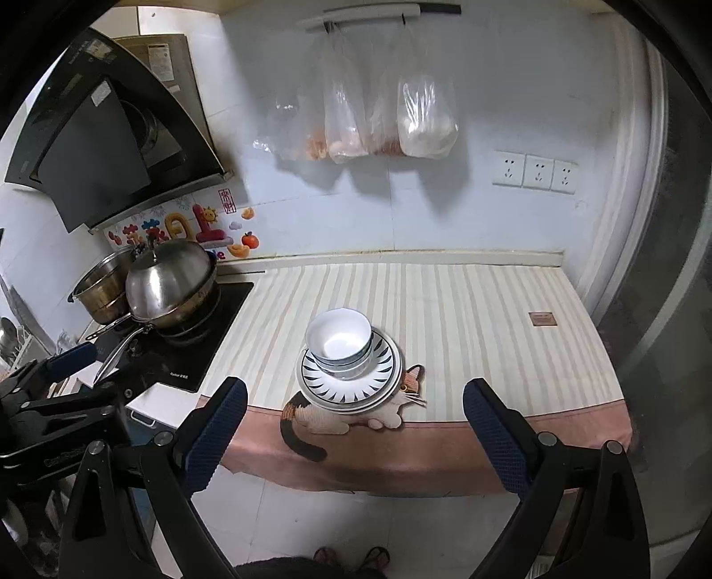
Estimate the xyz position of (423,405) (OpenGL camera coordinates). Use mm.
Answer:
(125, -189, -471)

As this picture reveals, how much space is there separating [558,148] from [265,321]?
88.7 centimetres

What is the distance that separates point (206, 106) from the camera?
1.598ft

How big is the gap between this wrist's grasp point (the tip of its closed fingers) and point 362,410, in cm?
36.0

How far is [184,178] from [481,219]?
2.601ft

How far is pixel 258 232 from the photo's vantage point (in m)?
0.771

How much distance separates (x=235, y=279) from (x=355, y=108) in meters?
0.645

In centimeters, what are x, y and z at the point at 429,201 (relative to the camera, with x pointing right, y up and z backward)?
(18.6, 25.8, -64.6)

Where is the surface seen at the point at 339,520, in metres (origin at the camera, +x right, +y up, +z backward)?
(-0.067, -0.896, -0.867)

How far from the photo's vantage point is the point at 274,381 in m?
0.547

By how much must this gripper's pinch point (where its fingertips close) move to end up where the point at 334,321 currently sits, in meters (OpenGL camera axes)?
(-0.040, 0.002, -0.378)

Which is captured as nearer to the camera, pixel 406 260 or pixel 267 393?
pixel 267 393

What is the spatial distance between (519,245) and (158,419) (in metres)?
1.062

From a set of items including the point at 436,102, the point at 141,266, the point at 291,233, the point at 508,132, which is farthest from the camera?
the point at 291,233

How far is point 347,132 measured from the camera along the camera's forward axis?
0.453m

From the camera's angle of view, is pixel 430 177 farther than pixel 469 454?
Yes

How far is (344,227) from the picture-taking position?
0.734 meters

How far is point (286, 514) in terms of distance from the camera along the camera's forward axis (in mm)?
893

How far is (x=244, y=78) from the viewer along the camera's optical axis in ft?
1.457

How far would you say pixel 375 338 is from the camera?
21.74 inches

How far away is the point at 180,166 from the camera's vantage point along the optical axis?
20.94 inches

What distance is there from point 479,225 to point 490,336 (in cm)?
30.7

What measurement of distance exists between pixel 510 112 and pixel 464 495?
840 millimetres

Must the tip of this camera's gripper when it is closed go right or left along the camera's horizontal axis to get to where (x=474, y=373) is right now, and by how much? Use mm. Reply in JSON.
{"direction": "right", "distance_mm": 236}

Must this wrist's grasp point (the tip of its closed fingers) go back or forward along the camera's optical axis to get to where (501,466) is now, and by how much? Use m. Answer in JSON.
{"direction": "back", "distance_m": 0.056}

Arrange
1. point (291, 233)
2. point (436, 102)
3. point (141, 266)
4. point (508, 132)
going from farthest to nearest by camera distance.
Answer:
point (291, 233)
point (141, 266)
point (508, 132)
point (436, 102)

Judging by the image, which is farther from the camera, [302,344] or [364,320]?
[302,344]
